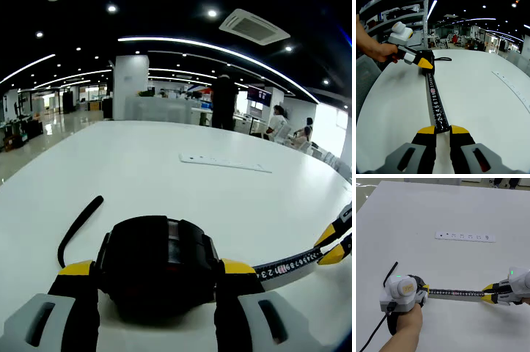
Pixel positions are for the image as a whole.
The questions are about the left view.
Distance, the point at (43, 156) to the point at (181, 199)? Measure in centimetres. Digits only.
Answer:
43.2
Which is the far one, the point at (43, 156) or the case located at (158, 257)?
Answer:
point at (43, 156)
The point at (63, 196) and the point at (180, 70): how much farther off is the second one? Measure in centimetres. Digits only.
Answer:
509.2
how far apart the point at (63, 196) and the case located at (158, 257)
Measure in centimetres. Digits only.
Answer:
23.2
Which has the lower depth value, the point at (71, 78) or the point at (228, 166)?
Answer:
point at (228, 166)
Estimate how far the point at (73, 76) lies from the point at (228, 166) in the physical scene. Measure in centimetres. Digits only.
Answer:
699.3
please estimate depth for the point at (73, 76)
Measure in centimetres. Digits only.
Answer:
428.4
